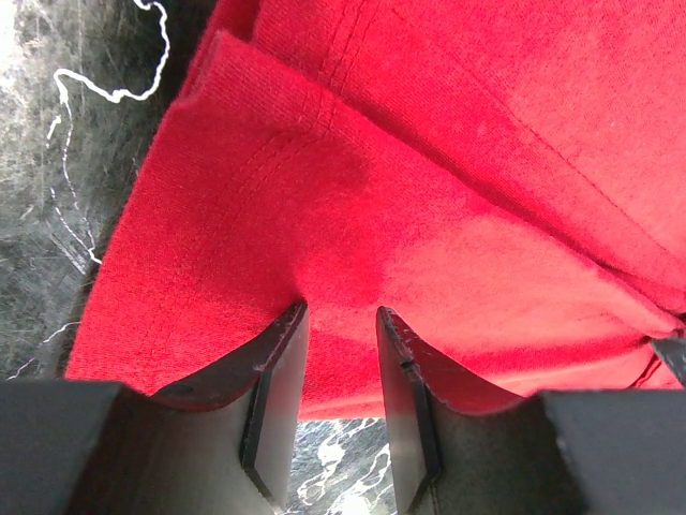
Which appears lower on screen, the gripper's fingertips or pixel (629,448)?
Pixel (629,448).

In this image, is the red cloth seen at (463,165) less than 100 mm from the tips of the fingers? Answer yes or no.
Yes.

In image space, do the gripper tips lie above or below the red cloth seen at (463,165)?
Below.

